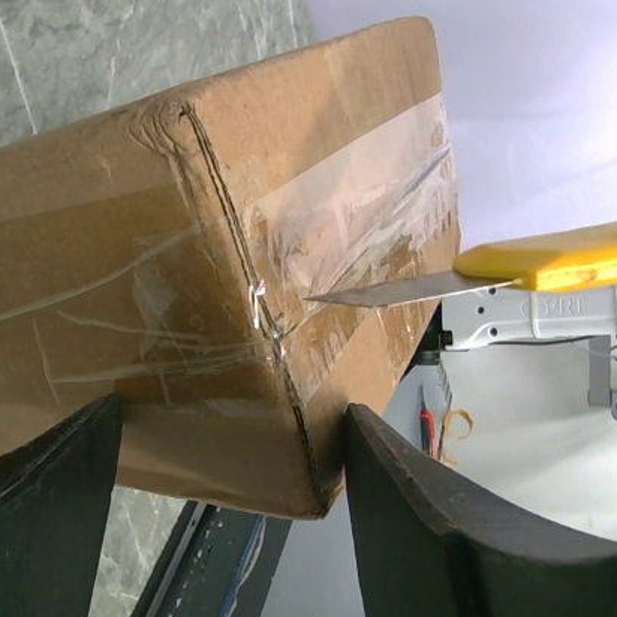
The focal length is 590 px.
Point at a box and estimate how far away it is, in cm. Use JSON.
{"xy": [137, 250], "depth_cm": 11.8}
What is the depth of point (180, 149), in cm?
10.3
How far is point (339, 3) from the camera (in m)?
0.666
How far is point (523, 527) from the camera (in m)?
0.073
